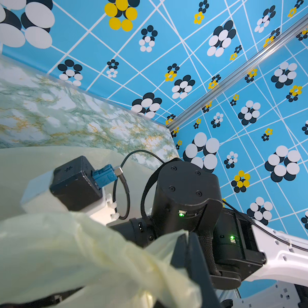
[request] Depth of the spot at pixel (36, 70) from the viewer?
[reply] It's roughly 55 centimeters from the lens.
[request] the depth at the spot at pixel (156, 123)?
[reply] About 97 centimeters.
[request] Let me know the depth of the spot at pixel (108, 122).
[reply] I'd estimate 65 centimeters.
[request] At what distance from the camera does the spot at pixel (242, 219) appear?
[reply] 23 centimeters.
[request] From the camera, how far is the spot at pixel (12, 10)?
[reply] It's about 44 centimeters away.
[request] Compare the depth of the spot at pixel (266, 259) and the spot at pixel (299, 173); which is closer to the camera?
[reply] The spot at pixel (266, 259) is nearer the lens.
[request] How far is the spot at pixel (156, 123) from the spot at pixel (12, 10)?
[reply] That's roughly 64 centimeters.
